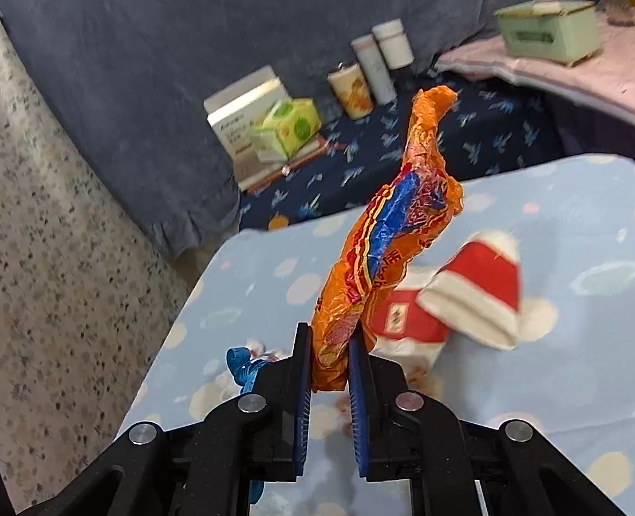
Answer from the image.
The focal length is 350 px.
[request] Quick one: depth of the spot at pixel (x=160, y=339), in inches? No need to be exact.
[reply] 30 in
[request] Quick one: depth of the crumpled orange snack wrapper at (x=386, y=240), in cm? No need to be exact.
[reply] 11 cm
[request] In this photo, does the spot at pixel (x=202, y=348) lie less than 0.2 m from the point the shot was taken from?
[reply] no
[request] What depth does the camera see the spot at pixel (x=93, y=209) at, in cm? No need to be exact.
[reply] 69 cm
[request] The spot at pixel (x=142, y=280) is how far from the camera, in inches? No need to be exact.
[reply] 31 in
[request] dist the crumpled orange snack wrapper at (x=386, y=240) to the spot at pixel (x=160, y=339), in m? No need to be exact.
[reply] 0.79 m
